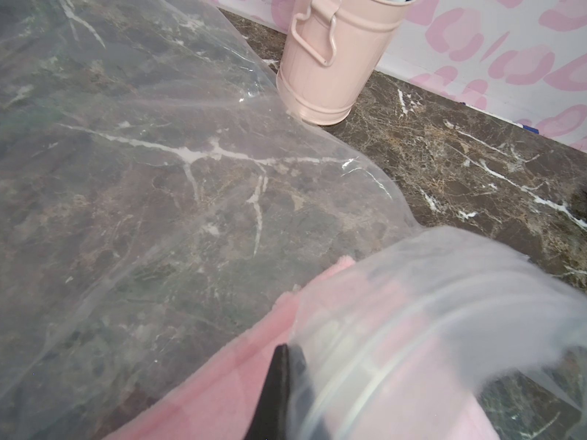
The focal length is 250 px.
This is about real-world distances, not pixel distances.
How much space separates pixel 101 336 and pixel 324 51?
0.251m

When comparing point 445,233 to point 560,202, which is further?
point 560,202

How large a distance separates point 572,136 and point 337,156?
0.452m

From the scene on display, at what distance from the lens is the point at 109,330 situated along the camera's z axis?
0.158 meters

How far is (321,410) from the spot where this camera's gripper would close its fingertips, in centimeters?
6.6

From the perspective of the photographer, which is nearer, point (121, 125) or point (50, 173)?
point (50, 173)

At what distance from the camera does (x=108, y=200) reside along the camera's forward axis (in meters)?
0.184

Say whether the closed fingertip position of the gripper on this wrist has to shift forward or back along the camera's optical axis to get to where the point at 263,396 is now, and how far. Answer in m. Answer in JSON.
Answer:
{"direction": "back", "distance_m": 0.026}

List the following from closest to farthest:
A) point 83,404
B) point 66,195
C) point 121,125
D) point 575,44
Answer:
point 83,404, point 66,195, point 121,125, point 575,44

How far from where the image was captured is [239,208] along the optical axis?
8.25 inches

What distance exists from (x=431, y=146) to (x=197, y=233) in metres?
0.287

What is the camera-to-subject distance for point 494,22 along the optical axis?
0.986 ft

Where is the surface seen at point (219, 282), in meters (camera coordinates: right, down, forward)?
(-0.056, 0.044, 0.185)

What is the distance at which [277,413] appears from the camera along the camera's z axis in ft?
0.208

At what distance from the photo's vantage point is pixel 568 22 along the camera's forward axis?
0.293 m

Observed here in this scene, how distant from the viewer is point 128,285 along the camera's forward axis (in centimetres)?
16.9

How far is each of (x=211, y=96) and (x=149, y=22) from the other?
10.7 centimetres

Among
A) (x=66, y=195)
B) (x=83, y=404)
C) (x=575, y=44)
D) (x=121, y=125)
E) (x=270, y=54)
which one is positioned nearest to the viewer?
(x=83, y=404)

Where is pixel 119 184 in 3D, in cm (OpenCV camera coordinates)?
(-13.6, -2.6, 19.0)

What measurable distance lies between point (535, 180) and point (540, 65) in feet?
0.470

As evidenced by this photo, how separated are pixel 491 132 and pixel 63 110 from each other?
0.496 metres

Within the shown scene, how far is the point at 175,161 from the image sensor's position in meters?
0.209

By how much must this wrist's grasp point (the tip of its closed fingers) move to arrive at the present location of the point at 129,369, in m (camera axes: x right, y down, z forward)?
(-0.102, 0.038, 0.058)

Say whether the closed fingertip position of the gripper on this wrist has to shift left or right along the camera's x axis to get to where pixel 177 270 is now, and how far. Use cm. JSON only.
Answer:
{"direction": "left", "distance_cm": 8.4}

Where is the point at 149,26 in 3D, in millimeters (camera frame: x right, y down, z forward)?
(-150, -189, 252)

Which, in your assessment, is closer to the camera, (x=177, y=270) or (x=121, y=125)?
(x=177, y=270)

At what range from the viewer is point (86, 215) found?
0.580 feet
